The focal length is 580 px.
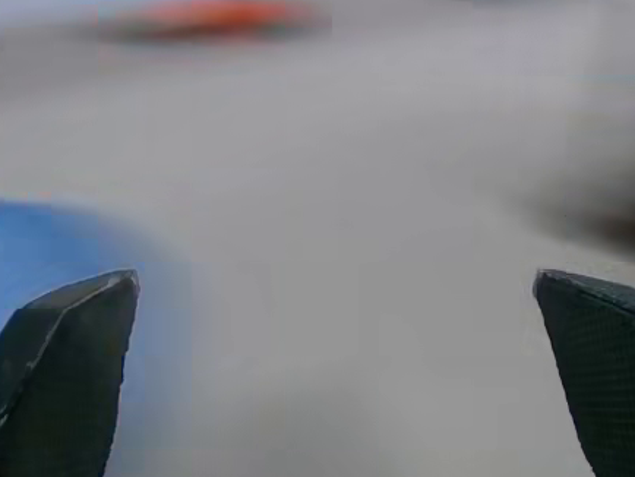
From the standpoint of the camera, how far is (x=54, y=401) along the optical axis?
2.64 inches

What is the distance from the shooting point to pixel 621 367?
0.079 metres

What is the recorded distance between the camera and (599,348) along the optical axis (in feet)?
0.279

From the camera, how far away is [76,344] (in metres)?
0.074

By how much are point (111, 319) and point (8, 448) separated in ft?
0.105

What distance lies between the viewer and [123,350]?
0.093 metres

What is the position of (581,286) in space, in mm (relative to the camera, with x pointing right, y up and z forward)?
(41, -7, 91)

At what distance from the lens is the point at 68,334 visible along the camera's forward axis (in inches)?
2.84

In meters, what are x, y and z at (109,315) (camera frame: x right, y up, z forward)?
(-0.032, -0.012, 0.087)

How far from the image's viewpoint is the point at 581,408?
0.299ft

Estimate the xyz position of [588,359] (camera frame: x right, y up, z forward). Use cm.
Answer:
(4.1, -1.8, 8.8)

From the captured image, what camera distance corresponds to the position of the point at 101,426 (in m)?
0.082

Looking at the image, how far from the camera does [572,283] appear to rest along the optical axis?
3.67 inches
